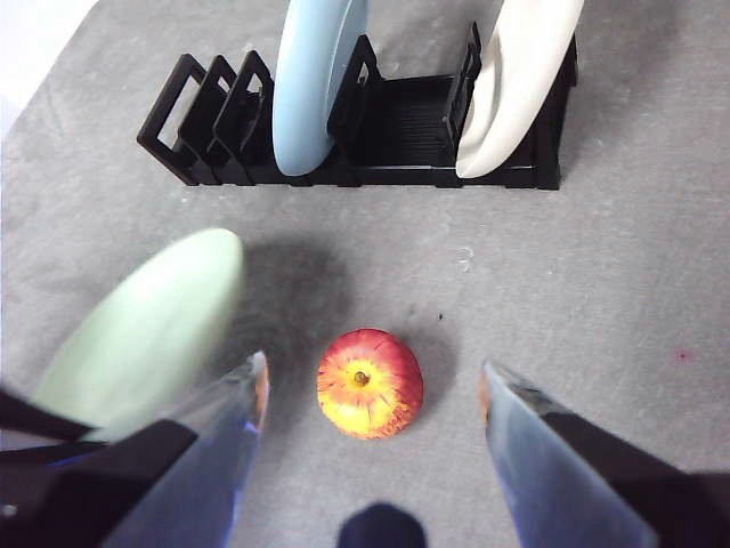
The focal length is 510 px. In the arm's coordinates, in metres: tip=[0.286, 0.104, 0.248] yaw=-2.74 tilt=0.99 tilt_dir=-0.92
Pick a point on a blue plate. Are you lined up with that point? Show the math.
Blue plate: at (317, 74)
Going straight down, the gripper lands at: (500, 509)
Offset right in the picture ≈ -0.070 m
Offset up in the picture ≈ 0.255 m
Picture right, in the arm's axes = (cos(yaw), sin(yaw)) = (cos(-2.74), sin(-2.74)) = (-0.920, -0.391)
Picture up, in the arm's axes = (-sin(yaw), cos(yaw)) = (0.391, -0.920)
Move = offset right × picture right + offset up × picture up = -0.070 × (-0.920, -0.391) + 0.255 × (0.391, -0.920) = (0.164, -0.207) m
Goal = tip + move = (0.286, 0.104) + (0.164, -0.207) = (0.450, -0.103) m
Distance to move = √(0.164² + (-0.207)²) = 0.264 m
Lined up (within 0.02 m)? 0.264 ≥ 0.02, so no
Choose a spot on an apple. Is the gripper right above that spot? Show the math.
Apple: at (367, 383)
Going straight down, the gripper lands at: (500, 509)
Offset right in the picture ≈ -0.066 m
Offset up in the picture ≈ 0.067 m
Picture right, in the arm's axes = (cos(yaw), sin(yaw)) = (cos(-2.74), sin(-2.74)) = (-0.920, -0.391)
Picture up, in the arm's axes = (-sin(yaw), cos(yaw)) = (0.391, -0.920)
Move = offset right × picture right + offset up × picture up = -0.066 × (-0.920, -0.391) + 0.067 × (0.391, -0.920) = (0.087, -0.036) m
Goal = tip + move = (0.286, 0.104) + (0.087, -0.036) = (0.373, 0.068) m
Distance to move = √(0.087² + (-0.036)²) = 0.094 m
Lined up (within 0.02 m)? 0.094 ≥ 0.02, so no
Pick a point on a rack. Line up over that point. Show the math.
Rack: at (388, 127)
Going straight down, the gripper lands at: (500, 509)
Offset right in the picture ≈ -0.059 m
Offset up in the picture ≈ 0.334 m
Picture right, in the arm's axes = (cos(yaw), sin(yaw)) = (cos(-2.74), sin(-2.74)) = (-0.920, -0.391)
Picture up, in the arm's axes = (-sin(yaw), cos(yaw)) = (0.391, -0.920)
Move = offset right × picture right + offset up × picture up = -0.059 × (-0.920, -0.391) + 0.334 × (0.391, -0.920) = (0.185, -0.284) m
Goal = tip + move = (0.286, 0.104) + (0.185, -0.284) = (0.471, -0.180) m
Distance to move = √(0.185² + (-0.284)²) = 0.339 m
Lined up before moving (within 0.02 m)? 0.339 ≥ 0.02, so no
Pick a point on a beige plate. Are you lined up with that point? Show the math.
Beige plate: at (516, 74)
Going straight down, the gripper lands at: (500, 509)
Offset right in the picture ≈ 0.055 m
Offset up in the picture ≈ 0.194 m
Picture right, in the arm's axes = (cos(yaw), sin(yaw)) = (cos(-2.74), sin(-2.74)) = (-0.920, -0.391)
Picture up, in the arm's axes = (-sin(yaw), cos(yaw)) = (0.391, -0.920)
Move = offset right × picture right + offset up × picture up = 0.055 × (-0.920, -0.391) + 0.194 × (0.391, -0.920) = (0.025, -0.200) m
Goal = tip + move = (0.286, 0.104) + (0.025, -0.200) = (0.311, -0.096) m
Distance to move = √(0.025² + (-0.200)²) = 0.202 m
Lined up (within 0.02 m)? 0.202 ≥ 0.02, so no
